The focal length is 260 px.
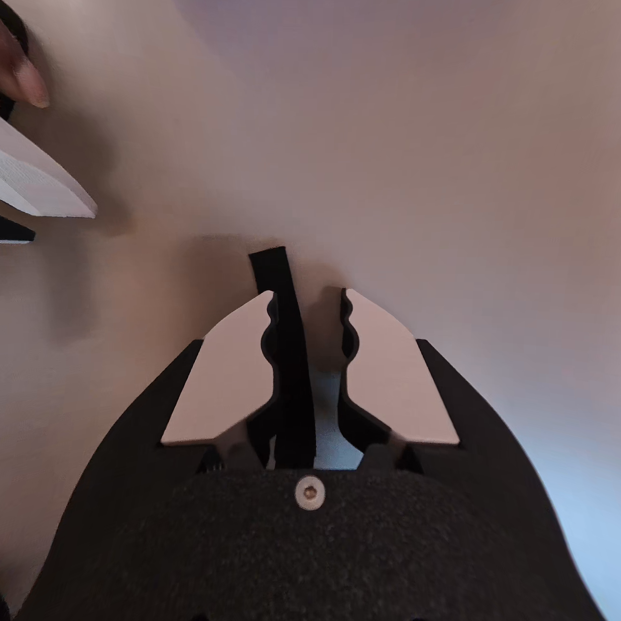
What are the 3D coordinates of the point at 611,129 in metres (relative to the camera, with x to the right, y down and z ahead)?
(0.146, -0.088, 0.127)

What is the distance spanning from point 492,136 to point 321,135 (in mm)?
90

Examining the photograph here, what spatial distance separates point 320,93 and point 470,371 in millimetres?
177

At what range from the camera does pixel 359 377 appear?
0.079m

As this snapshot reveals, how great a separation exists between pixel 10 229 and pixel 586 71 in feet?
0.948

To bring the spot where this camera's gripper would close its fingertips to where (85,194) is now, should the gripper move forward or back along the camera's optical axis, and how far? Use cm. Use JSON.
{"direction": "back", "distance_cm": 3.4}

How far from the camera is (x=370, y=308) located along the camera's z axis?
111 millimetres

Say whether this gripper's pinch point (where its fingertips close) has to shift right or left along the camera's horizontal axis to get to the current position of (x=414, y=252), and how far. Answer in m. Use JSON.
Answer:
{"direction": "right", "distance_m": 0.057}

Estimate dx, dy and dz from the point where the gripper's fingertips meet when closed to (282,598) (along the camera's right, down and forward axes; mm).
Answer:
(-4, 50, -106)

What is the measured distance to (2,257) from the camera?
0.189 meters

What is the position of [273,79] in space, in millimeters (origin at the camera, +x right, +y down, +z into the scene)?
(-22, -138, 156)

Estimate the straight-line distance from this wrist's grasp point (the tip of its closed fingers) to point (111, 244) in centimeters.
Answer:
14.1

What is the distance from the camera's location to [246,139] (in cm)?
15.8

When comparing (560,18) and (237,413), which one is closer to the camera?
(237,413)

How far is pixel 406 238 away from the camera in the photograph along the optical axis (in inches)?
5.63

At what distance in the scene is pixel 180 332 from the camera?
0.166 meters

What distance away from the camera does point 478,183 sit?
0.449 ft

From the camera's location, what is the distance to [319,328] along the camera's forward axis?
0.496 ft

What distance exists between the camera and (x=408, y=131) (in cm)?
14.3

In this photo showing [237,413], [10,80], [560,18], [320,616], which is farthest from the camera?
[560,18]

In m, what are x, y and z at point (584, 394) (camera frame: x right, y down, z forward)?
(0.135, 0.041, 0.129)

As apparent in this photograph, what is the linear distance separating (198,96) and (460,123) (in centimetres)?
15.6

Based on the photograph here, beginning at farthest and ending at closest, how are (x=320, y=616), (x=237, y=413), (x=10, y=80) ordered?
(x=10, y=80), (x=237, y=413), (x=320, y=616)

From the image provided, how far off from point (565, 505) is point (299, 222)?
20.2 cm

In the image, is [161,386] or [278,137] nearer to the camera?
[161,386]

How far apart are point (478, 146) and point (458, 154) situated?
0.034 feet

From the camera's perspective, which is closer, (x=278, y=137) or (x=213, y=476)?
(x=213, y=476)
